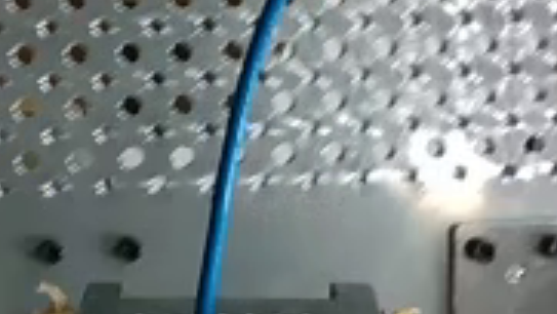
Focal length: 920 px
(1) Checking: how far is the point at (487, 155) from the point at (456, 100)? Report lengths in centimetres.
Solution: 2.6
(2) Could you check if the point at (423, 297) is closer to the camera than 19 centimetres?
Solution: Nope.
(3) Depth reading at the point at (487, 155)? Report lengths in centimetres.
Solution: 37.7
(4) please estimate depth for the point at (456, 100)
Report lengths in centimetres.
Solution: 37.4
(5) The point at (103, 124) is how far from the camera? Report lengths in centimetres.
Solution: 35.3
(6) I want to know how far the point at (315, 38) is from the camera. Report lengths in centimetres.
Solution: 36.4
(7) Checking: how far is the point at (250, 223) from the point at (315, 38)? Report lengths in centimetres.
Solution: 7.6
